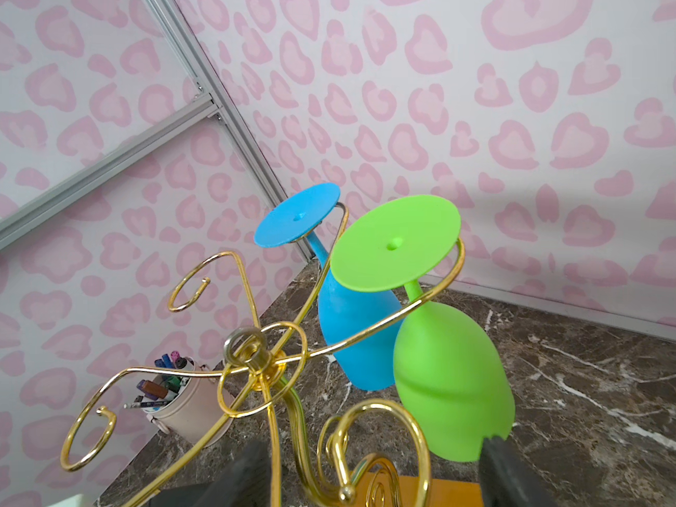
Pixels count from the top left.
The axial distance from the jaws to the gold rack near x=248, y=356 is 8.6 centimetres.
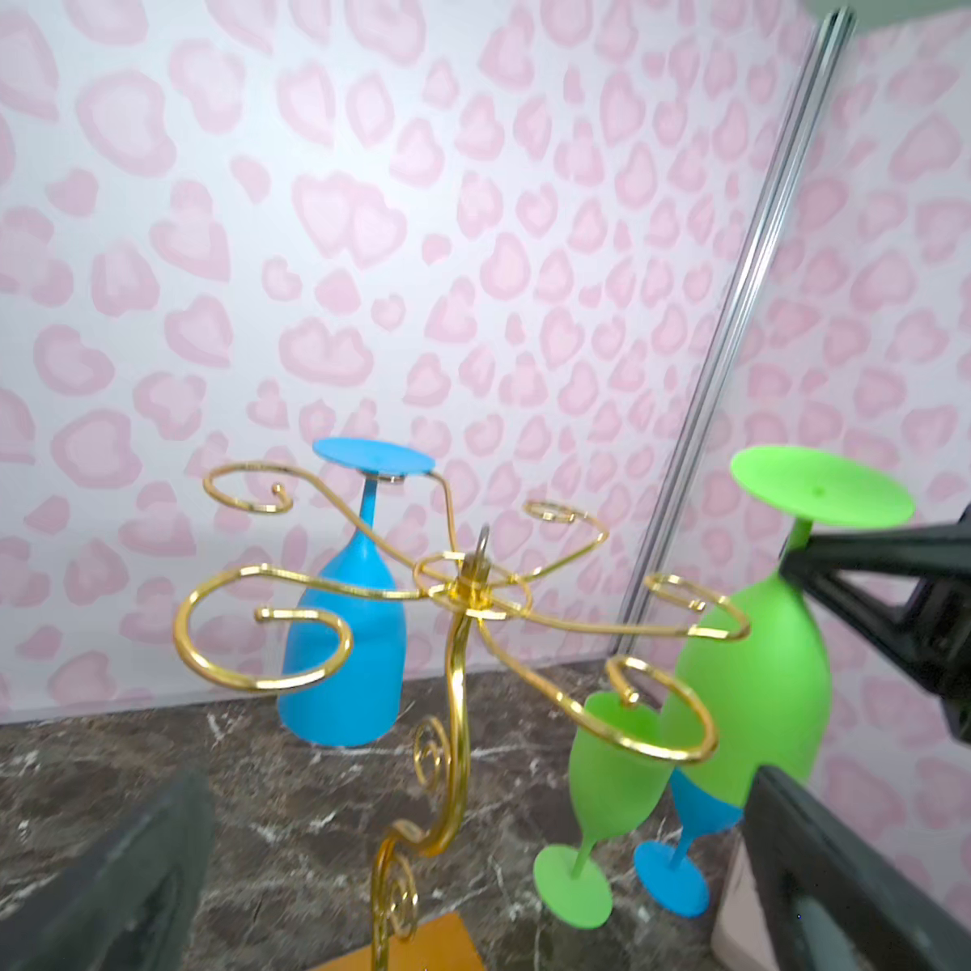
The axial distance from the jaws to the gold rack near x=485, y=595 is 14.6 centimetres.
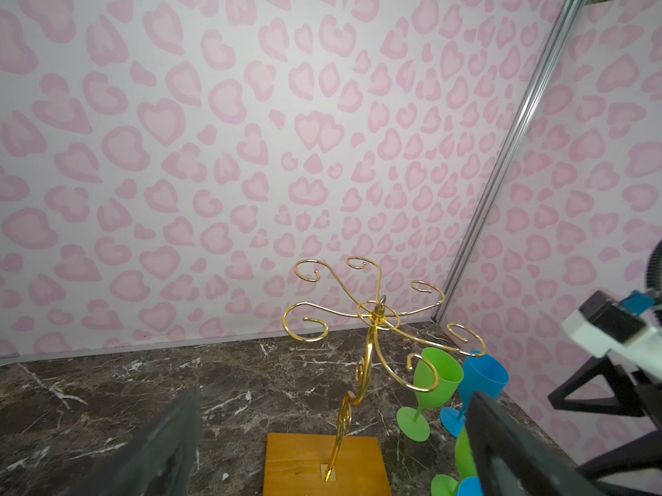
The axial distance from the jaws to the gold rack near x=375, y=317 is 21.7 centimetres.
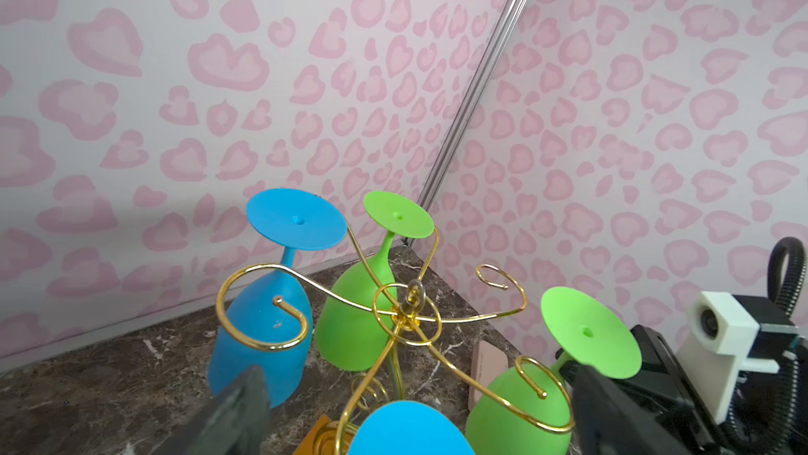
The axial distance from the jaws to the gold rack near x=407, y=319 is 12.6 centimetres.
